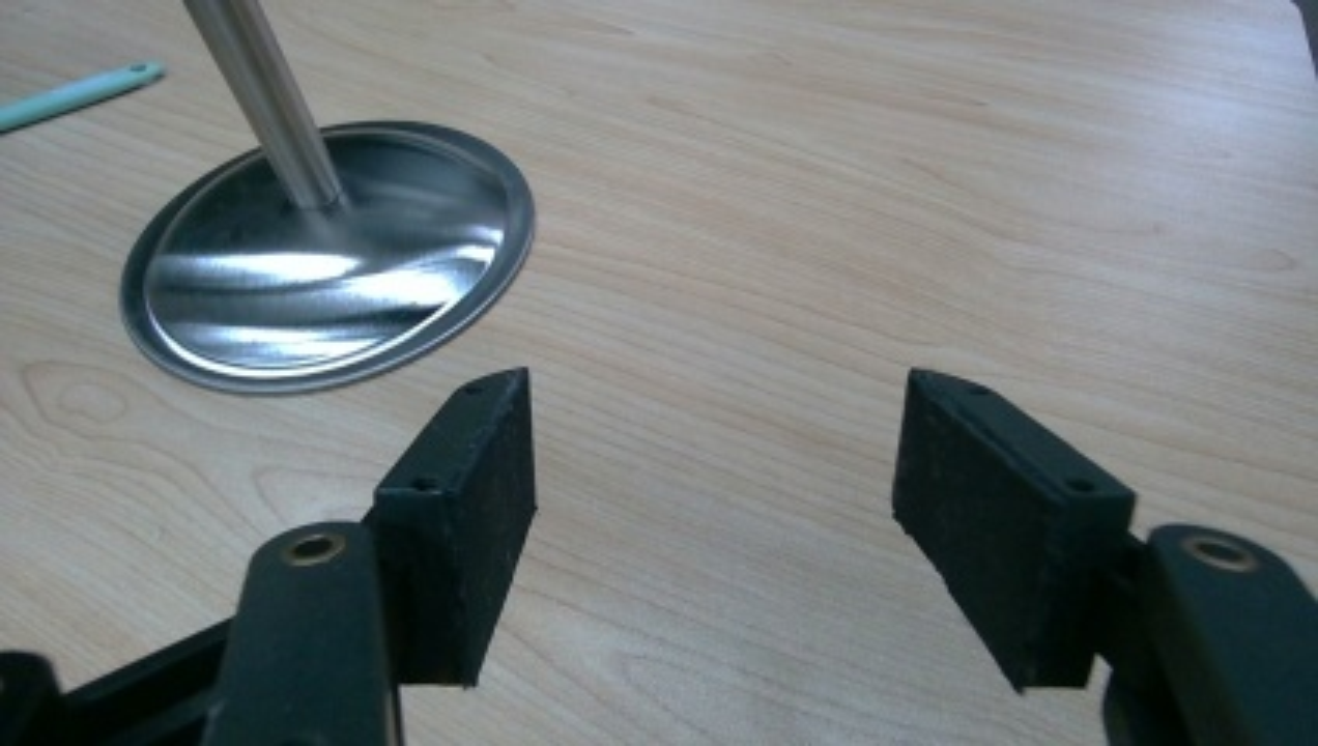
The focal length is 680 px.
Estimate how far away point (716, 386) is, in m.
0.208
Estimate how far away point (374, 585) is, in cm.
6.1
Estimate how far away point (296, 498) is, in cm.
18.6
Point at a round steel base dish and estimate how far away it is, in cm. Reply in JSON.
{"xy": [287, 299], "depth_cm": 22.5}
